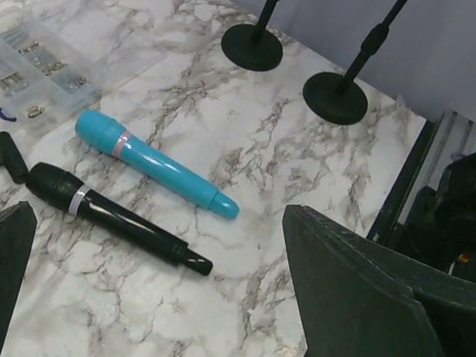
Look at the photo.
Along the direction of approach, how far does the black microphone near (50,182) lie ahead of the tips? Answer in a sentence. In the gripper's forward direction, the gap from the tips to the black microphone near (50,182) measures 22 cm.
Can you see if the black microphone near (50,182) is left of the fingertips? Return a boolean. true
